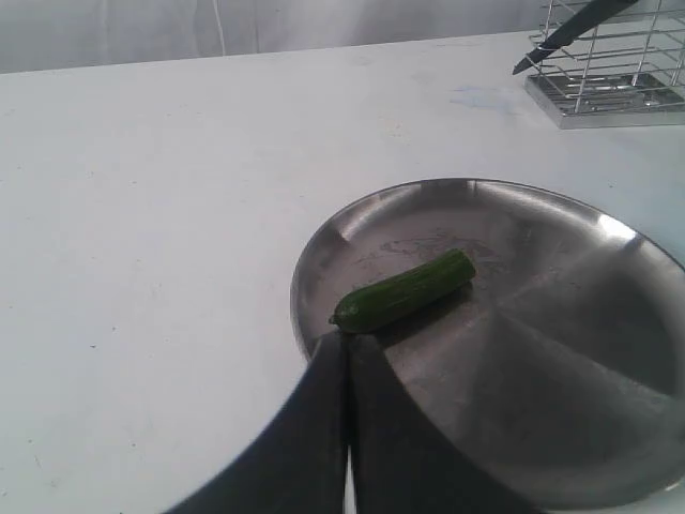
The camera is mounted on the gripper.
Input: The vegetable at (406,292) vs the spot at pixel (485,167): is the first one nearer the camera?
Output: Yes.
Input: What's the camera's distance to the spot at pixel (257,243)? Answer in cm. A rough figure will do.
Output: 37
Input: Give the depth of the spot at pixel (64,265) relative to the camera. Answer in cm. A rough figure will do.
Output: 35
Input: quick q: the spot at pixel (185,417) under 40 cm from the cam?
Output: Yes.
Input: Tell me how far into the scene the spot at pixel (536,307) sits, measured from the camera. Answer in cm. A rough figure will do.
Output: 32
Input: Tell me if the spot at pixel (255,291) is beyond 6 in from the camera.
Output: Yes.
